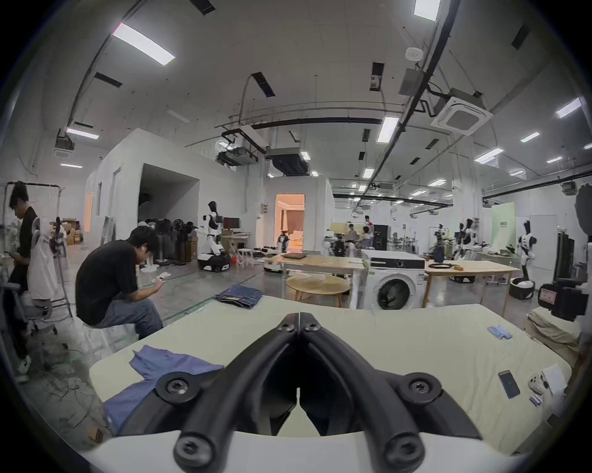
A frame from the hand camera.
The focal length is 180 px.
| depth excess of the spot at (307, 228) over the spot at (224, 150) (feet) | 4.2 |
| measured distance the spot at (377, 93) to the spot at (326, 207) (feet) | 14.9 |
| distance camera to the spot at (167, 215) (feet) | 15.8 |
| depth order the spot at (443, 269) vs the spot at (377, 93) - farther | spot at (377, 93) |
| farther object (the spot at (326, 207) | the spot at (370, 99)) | spot at (326, 207) |
